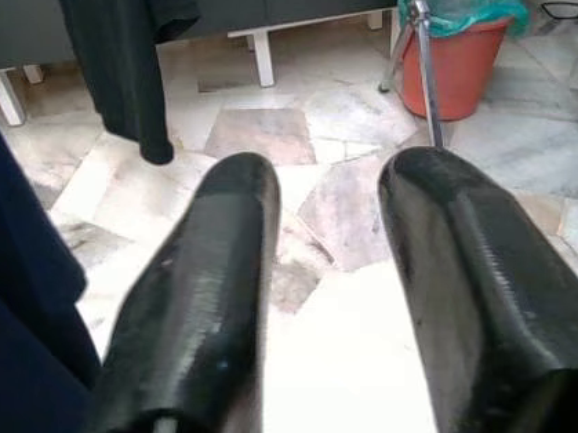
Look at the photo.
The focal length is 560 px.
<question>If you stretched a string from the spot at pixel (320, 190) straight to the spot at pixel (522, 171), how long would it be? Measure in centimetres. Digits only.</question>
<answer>39.4</answer>
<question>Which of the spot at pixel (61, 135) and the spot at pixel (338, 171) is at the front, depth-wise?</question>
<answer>spot at pixel (338, 171)</answer>
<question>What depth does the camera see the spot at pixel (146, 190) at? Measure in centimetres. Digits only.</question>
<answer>115.4</answer>
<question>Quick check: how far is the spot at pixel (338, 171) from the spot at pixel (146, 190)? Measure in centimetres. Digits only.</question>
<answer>40.3</answer>
